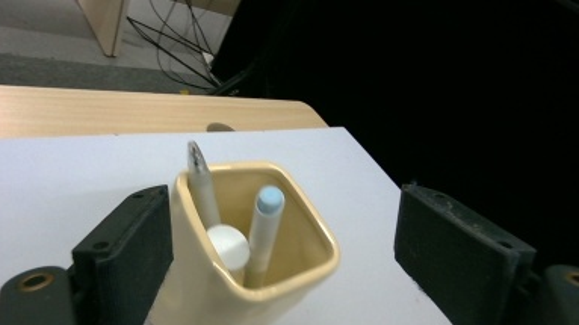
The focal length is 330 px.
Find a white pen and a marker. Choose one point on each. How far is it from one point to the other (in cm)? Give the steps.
White pen: pixel (198, 177), depth: about 17.3 cm
Marker: pixel (271, 198), depth: about 14.2 cm
Offset across the image: about 3.8 cm
Depth offset = 17.3 - 14.2 = 3.1 cm
Distance = sqrt(offset across the image^2 + depth offset^2) = sqrt(3.8^2 + 3.1^2) = 4.9 cm
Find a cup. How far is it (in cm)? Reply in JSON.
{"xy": [210, 313], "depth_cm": 15.7}
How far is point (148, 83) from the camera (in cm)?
164.4
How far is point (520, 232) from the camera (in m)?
0.93
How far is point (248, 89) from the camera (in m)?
1.53
